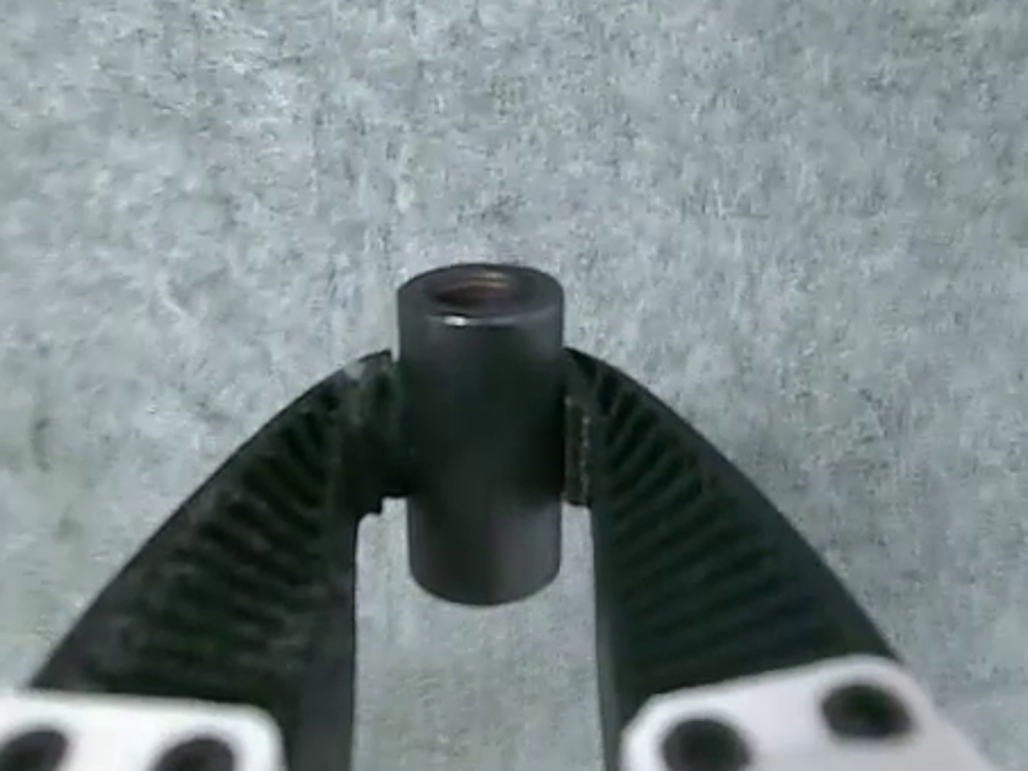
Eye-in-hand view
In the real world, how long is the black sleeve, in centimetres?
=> 4cm
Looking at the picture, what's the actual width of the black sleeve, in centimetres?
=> 2cm
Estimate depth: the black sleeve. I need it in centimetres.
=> 12cm
